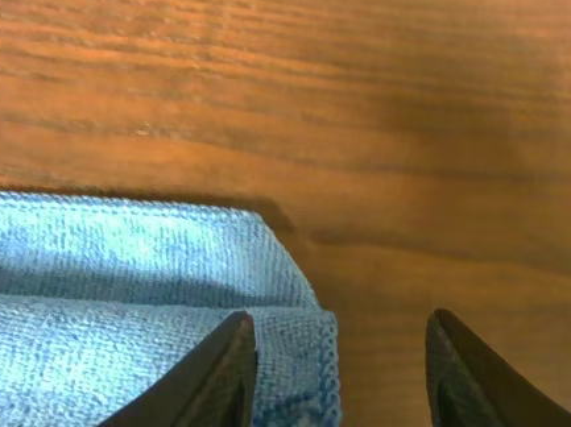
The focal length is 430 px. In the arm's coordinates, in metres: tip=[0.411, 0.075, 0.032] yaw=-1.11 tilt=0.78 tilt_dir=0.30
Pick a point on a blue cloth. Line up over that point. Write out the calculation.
Blue cloth: pixel (79, 286)
Where the gripper would land: (321, 343)
Error right in the image ≈ -0.071 m
Error up in the image ≈ 0.015 m
Image right, in the arm's axes = (cos(yaw), sin(yaw)) = (cos(-1.11), sin(-1.11)) = (0.445, -0.896)
Image up, in the arm's axes = (-sin(yaw), cos(yaw)) = (0.896, 0.445)
Move = error right · image right + error up · image up = -0.071 · (0.445, -0.896) + 0.015 · (0.896, 0.445) = (-0.018, 0.070) m
Target = tip + move = (0.411, 0.075) + (-0.018, 0.070) = (0.393, 0.145) m
Length of the move = √((-0.018)² + 0.070²) = 0.072 m
Lined up to begin with (within 0.02 m)? 0.072 ≥ 0.02, so no
